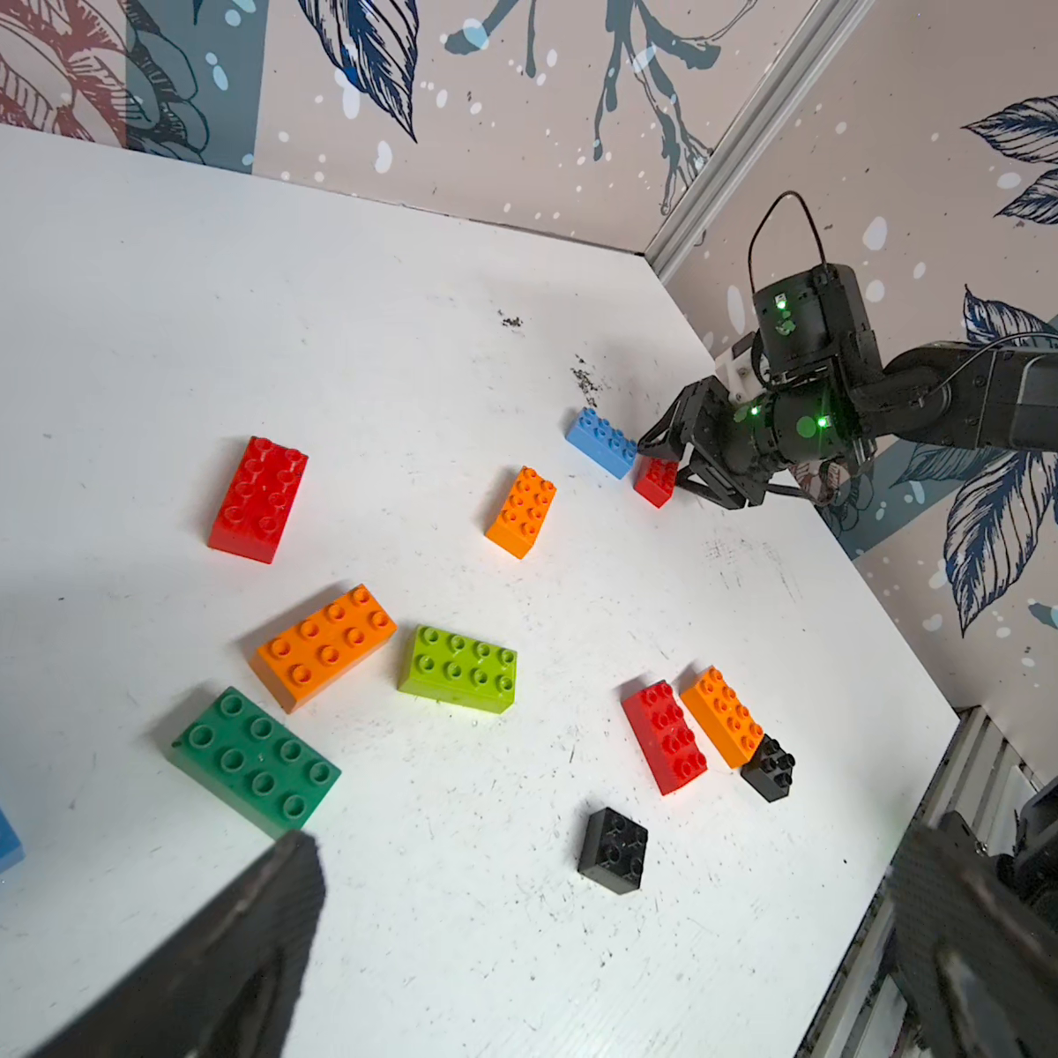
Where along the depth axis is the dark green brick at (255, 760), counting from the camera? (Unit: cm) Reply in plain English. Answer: Relative to the camera, the dark green brick at (255, 760) sits at a depth of 26.2 centimeters.
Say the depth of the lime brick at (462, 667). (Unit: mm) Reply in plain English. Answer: The estimated depth of the lime brick at (462, 667) from the camera is 343 millimeters.
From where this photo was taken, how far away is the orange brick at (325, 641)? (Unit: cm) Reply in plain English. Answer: The distance between the lens and the orange brick at (325, 641) is 30.6 centimeters.
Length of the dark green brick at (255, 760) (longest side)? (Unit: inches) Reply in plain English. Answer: At full length, the dark green brick at (255, 760) measures close to 2.5 inches.
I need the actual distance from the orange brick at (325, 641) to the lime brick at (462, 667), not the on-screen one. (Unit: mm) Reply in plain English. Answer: The actual distance between the orange brick at (325, 641) and the lime brick at (462, 667) is close to 75 millimeters.
